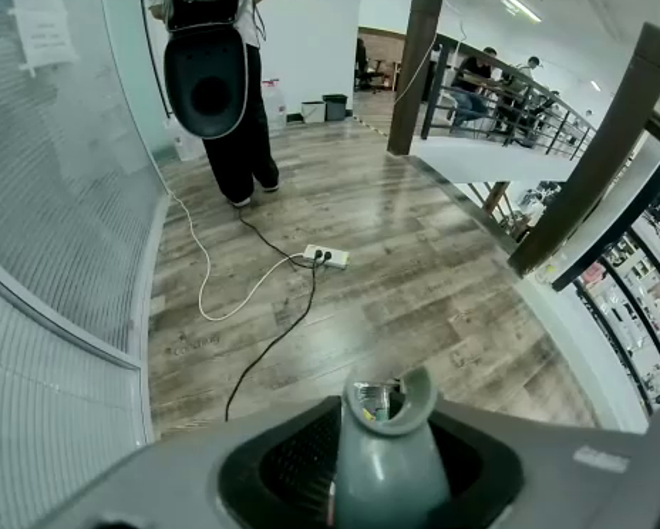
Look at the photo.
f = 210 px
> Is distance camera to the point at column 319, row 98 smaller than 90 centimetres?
no
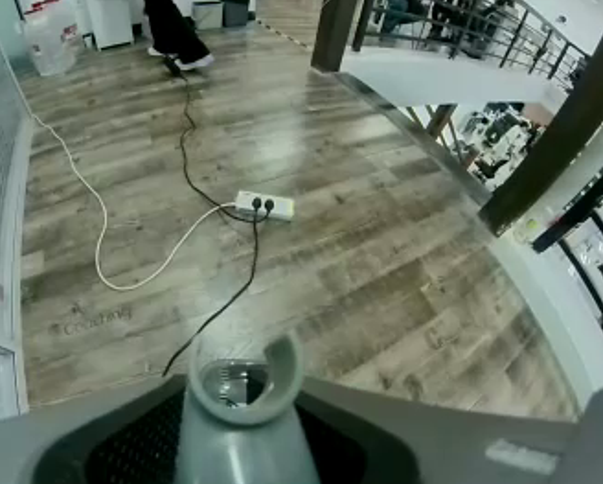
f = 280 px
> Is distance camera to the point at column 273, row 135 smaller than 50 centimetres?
no
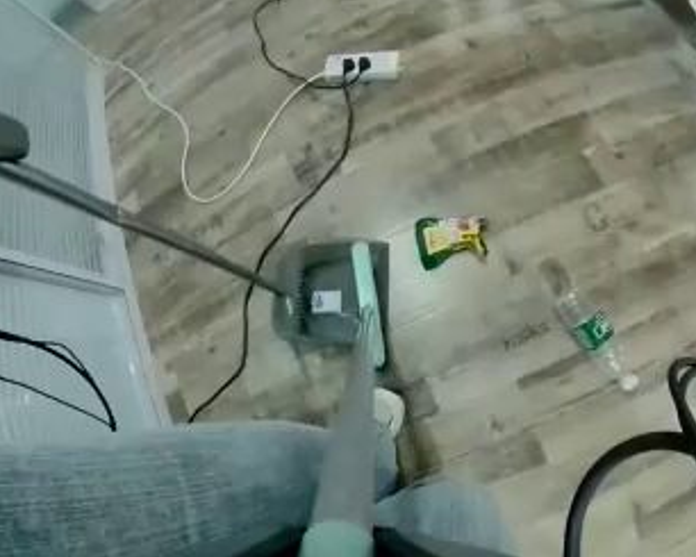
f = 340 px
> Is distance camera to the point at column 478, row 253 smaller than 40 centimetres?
no
